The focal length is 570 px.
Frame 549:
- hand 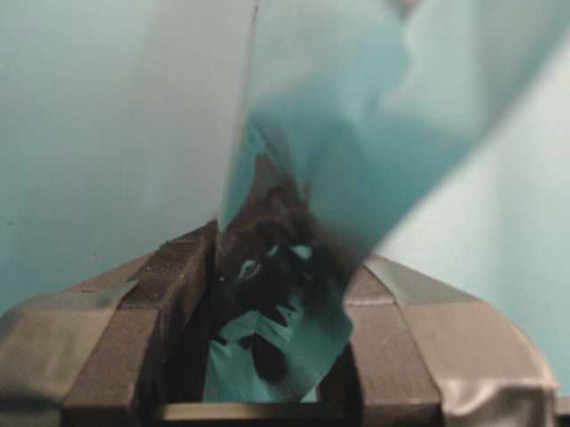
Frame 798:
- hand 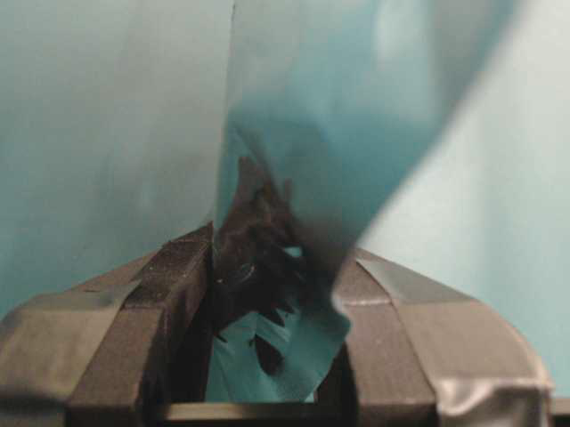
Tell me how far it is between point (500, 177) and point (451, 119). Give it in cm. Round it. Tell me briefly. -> The actual distance between point (500, 177) and point (451, 119) is close to 3 centimeters.
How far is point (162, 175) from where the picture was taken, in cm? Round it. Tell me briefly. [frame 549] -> The distance between the lens and point (162, 175) is 16 centimeters.
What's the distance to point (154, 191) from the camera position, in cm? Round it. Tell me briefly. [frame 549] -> Point (154, 191) is at a depth of 16 centimeters.
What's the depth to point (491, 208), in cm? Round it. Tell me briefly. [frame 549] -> Point (491, 208) has a depth from the camera of 18 centimeters.
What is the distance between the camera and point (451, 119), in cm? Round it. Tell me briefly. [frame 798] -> The camera is separated from point (451, 119) by 19 centimeters.
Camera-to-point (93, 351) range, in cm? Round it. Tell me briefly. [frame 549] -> Point (93, 351) sits 7 centimeters from the camera.
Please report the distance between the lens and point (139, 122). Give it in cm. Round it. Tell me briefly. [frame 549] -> Point (139, 122) appears at a camera distance of 17 centimeters.
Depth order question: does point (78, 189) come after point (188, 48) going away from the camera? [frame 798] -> no
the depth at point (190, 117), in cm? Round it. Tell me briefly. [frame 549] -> Measured from the camera, point (190, 117) is 17 centimeters away.
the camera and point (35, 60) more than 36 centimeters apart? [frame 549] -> no
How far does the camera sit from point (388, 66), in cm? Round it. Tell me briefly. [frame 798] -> The estimated depth of point (388, 66) from the camera is 19 centimeters.
